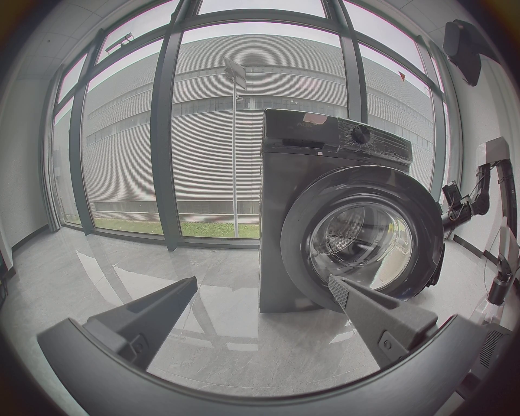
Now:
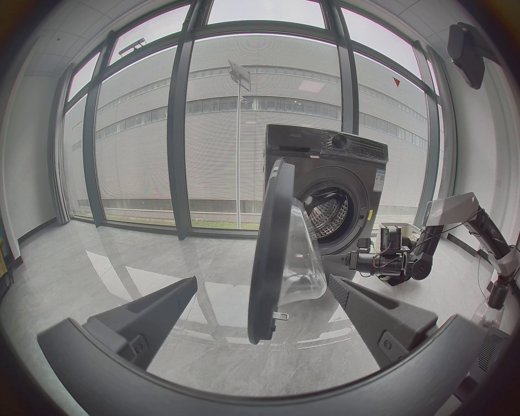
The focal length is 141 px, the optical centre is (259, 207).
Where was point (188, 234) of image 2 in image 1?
[178, 244]
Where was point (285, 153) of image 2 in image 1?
[289, 149]
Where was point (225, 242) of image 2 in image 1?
[219, 254]
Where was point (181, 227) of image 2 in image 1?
[171, 236]
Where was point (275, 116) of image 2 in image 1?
hidden
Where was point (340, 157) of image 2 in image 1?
[361, 156]
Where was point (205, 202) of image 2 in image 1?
[197, 209]
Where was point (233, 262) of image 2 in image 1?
[228, 279]
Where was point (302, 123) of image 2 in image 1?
hidden
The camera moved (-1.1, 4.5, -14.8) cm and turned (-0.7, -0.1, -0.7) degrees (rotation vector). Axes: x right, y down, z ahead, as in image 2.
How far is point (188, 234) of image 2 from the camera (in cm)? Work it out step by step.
Same point in image 1: (178, 244)
Lens distortion: too large to triangulate
Depth ≈ 128.1 cm
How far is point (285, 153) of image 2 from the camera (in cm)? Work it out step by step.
Same point in image 1: (289, 149)
Lens distortion: small
Without the rotation = (289, 149) rotated by (0.7, 0.1, 0.7) degrees = (290, 147)
Shift in y = 147 − 153 = -6 px, too small to triangulate
Depth ≈ 50.9 cm
